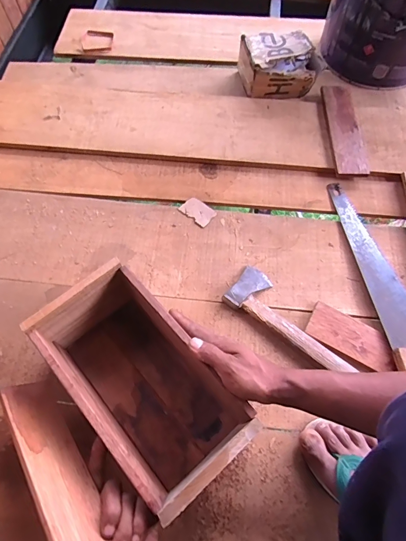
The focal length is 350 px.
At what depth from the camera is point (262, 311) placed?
58.1 centimetres

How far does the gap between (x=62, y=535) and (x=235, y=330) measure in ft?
1.139

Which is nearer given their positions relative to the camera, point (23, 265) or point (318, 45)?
point (23, 265)

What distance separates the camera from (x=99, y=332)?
1.842ft

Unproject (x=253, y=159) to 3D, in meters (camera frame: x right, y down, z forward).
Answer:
(0.104, -0.229, 0.716)

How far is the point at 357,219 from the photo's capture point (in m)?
0.667

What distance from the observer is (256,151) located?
721 mm

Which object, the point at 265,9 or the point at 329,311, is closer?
the point at 329,311

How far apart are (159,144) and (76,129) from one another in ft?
0.601

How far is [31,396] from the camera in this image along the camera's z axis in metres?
0.477

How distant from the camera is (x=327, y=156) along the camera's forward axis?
71.6cm

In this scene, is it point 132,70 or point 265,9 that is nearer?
point 132,70

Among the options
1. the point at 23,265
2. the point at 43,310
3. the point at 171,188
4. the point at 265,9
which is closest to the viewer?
the point at 43,310

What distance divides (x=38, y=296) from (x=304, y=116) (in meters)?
0.653

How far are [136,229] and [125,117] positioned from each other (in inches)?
10.61

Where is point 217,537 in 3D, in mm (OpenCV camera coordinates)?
(20, 359, 467)

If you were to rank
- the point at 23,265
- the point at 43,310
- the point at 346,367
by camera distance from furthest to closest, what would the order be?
the point at 23,265
the point at 346,367
the point at 43,310

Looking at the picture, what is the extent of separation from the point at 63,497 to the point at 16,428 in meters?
0.104

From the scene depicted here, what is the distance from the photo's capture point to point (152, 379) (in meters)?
0.539

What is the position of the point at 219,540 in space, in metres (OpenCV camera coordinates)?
(0.022, 0.361, 0.465)

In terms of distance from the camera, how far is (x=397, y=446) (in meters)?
0.185

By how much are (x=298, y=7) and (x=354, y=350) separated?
93.6 cm

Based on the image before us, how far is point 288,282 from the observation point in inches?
24.39
